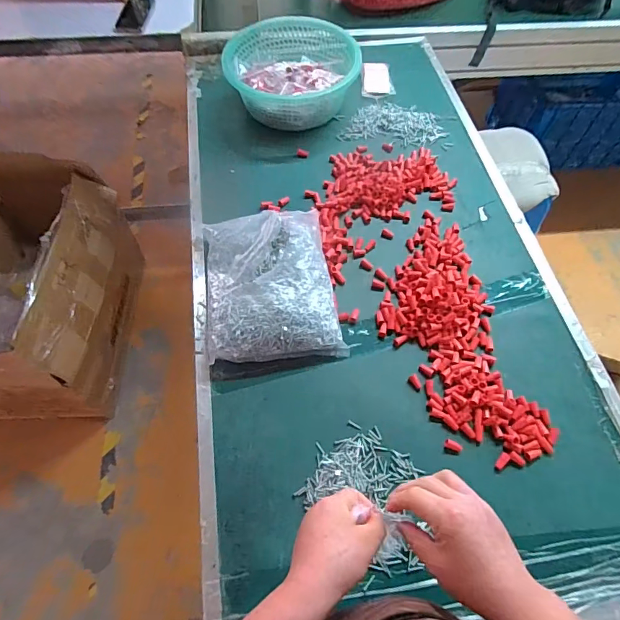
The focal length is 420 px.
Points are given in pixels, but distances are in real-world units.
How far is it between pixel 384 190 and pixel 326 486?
20.61 inches

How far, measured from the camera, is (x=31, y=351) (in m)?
0.963

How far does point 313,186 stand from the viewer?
2.670 feet

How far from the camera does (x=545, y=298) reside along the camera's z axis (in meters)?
0.697

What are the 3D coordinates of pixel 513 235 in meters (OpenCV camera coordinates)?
(0.369, -0.135, 0.763)

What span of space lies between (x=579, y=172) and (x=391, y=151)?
1.580 meters

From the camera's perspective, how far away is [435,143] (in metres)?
0.879

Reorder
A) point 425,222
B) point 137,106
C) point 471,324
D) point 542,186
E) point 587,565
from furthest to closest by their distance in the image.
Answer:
point 137,106 > point 542,186 > point 425,222 > point 471,324 > point 587,565

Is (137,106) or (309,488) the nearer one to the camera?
(309,488)

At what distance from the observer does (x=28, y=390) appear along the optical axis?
993 millimetres

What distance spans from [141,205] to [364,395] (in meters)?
1.473

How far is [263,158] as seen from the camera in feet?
2.830

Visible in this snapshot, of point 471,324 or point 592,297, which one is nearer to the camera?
point 471,324

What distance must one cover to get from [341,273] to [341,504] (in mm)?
396

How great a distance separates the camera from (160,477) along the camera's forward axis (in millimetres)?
1271

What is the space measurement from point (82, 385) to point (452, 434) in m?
0.958

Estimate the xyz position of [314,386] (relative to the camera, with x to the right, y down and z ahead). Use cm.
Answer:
(0.6, 11.3, 61.8)

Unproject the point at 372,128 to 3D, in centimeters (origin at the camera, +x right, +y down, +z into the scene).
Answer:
(13.1, -38.2, 89.5)

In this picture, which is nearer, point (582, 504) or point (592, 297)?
point (582, 504)

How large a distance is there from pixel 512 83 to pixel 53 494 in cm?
228.7

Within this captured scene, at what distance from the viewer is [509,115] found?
1887mm

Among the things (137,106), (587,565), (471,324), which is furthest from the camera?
(137,106)

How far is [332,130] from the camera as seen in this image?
35.22 inches
